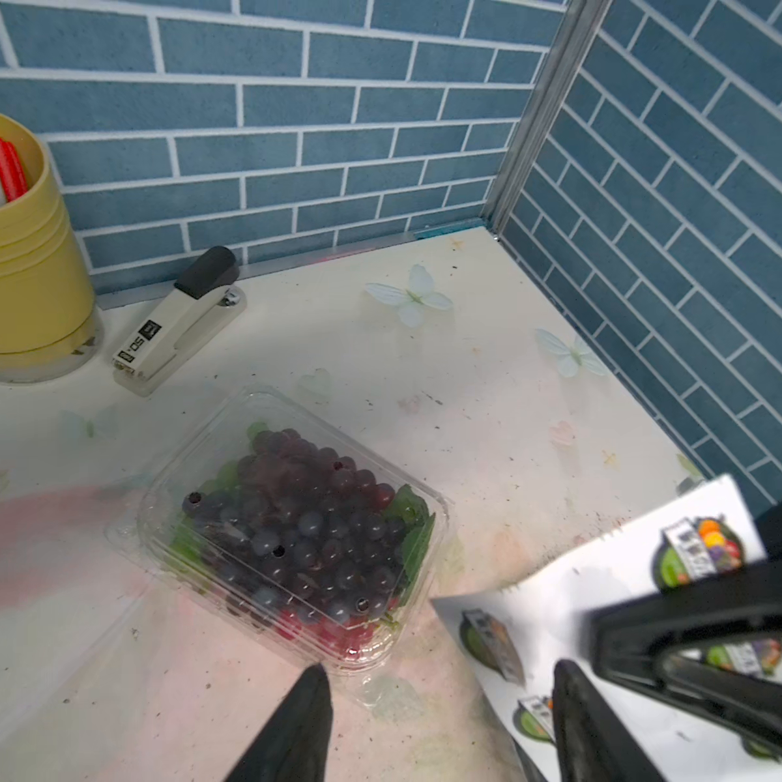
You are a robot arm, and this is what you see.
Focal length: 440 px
The camera is separated from the stapler by 16 inches.
Taken left-right from the claw, the stapler is located 9 inches to the left.
